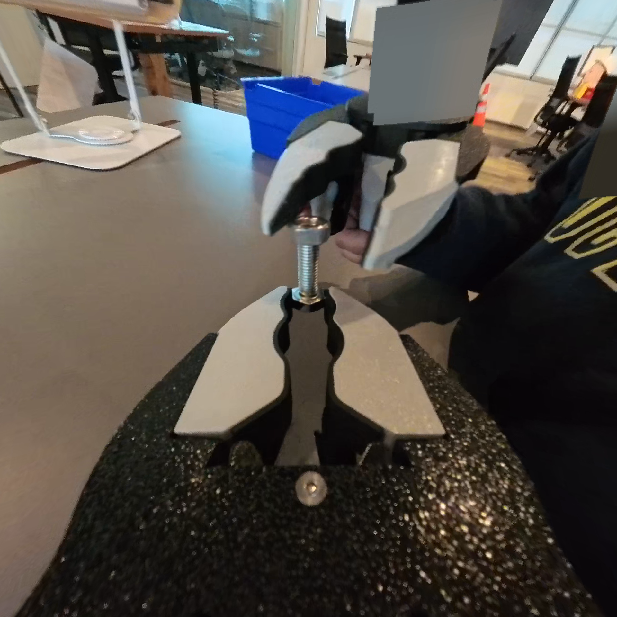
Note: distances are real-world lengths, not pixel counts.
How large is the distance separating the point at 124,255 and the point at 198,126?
46.0cm

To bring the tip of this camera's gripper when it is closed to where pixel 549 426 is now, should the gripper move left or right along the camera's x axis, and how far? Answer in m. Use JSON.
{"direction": "right", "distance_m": 0.119}

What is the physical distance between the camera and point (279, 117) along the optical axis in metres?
0.429

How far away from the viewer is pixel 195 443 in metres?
0.061

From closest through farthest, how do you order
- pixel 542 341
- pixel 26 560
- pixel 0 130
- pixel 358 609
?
1. pixel 358 609
2. pixel 26 560
3. pixel 542 341
4. pixel 0 130

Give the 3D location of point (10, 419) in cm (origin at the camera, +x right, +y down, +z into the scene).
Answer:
(-17.2, 6.4, 14.9)

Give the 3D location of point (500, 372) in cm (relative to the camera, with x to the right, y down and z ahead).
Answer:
(12.7, 4.2, 17.1)

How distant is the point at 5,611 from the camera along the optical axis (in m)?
0.104

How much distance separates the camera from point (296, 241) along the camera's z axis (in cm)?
10.5

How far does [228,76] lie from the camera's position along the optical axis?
421.9 cm

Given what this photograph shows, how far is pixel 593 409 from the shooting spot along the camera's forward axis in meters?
0.115

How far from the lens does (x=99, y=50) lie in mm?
1740

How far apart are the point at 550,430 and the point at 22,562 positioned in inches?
9.82

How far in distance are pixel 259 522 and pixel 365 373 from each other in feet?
0.152

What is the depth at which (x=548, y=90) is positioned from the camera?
4.342 m

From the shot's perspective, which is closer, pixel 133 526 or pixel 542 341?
pixel 133 526

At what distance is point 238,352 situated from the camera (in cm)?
8.6

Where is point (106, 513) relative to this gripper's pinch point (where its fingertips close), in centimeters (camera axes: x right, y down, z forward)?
(-3.9, 4.8, -9.4)

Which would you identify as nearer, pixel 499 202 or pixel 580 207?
pixel 580 207

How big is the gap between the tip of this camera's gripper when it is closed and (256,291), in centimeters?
11.6

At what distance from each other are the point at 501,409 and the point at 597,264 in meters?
0.097

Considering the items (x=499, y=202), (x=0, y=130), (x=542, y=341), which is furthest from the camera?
(x=0, y=130)

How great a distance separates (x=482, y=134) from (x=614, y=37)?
7.230 m

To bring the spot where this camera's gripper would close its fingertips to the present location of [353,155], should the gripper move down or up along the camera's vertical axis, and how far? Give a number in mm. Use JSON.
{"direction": "up", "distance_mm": 72}

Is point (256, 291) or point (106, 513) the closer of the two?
point (106, 513)

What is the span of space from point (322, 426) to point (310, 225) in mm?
131

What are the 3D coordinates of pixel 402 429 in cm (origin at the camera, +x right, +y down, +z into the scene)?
(2.3, 3.0, 6.4)
